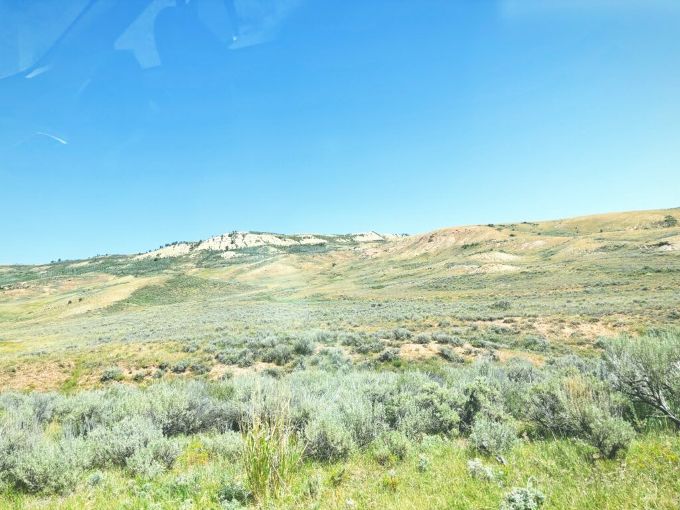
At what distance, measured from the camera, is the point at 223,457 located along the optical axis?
489cm

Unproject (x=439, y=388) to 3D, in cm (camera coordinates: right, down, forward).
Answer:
(217, 291, 653)

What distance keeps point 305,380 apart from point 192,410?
342 centimetres

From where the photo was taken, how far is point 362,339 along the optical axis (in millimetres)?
18391

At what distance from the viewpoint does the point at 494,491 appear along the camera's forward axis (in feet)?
11.1

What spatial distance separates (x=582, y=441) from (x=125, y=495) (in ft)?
20.2

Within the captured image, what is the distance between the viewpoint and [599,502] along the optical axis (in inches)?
111

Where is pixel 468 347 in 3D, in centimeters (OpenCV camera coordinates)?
(696, 502, 1627)

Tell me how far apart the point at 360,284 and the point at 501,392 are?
230 feet

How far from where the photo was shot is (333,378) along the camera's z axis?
30.3 ft

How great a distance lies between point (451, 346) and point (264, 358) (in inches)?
399

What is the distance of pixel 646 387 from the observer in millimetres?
5258

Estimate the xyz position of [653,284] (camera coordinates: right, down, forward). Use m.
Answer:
(34.00, 3.21, 32.62)

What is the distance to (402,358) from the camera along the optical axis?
577 inches

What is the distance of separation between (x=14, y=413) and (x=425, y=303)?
127ft

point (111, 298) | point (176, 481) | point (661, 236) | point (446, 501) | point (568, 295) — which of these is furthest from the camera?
point (111, 298)

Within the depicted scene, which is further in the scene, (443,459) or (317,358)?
(317,358)

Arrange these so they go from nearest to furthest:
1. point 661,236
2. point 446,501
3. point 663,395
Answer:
point 446,501 < point 663,395 < point 661,236

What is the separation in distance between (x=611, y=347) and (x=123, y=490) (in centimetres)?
864

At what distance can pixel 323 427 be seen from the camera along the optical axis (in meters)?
4.83

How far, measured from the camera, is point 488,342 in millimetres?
16875

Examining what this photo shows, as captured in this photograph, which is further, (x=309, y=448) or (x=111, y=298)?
(x=111, y=298)

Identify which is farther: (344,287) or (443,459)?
(344,287)
